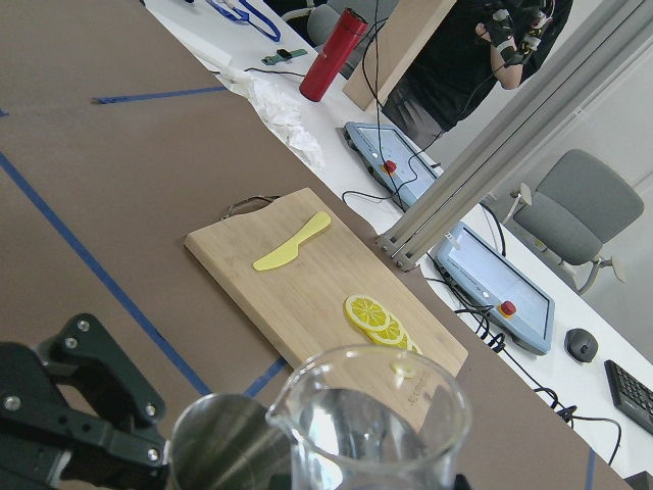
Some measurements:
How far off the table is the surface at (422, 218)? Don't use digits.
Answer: nine centimetres
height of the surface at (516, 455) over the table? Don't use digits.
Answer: zero centimetres
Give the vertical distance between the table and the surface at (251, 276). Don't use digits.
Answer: two centimetres
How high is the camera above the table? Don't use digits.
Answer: thirty-nine centimetres
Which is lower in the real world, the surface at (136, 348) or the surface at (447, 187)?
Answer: the surface at (136, 348)
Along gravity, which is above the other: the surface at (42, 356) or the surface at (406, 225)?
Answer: the surface at (42, 356)
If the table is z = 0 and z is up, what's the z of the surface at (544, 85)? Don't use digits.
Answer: thirty-one centimetres
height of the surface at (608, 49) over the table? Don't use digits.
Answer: thirty-eight centimetres
